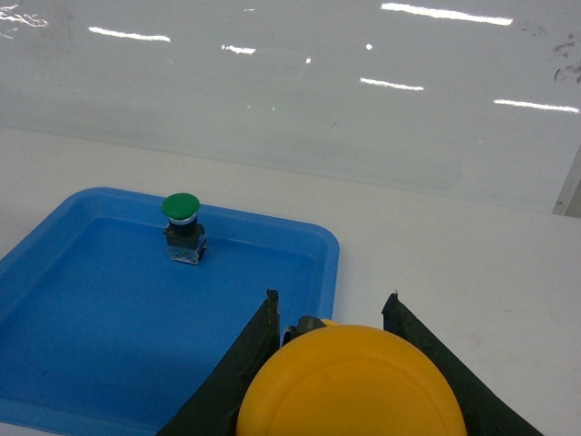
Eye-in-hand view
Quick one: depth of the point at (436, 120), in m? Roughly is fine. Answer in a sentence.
Looking through the camera, the point at (436, 120) is about 0.54 metres away.
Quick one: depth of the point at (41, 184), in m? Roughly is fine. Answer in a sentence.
Looking through the camera, the point at (41, 184) is about 0.51 metres away.
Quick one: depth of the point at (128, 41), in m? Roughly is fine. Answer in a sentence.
Looking through the camera, the point at (128, 41) is about 0.56 metres away.
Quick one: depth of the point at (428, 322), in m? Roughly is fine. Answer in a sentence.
Looking through the camera, the point at (428, 322) is about 0.38 metres away.
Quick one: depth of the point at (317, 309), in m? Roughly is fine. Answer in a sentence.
Looking through the camera, the point at (317, 309) is about 0.35 metres away.
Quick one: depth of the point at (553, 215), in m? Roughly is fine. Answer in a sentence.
Looking through the camera, the point at (553, 215) is about 0.55 metres away.
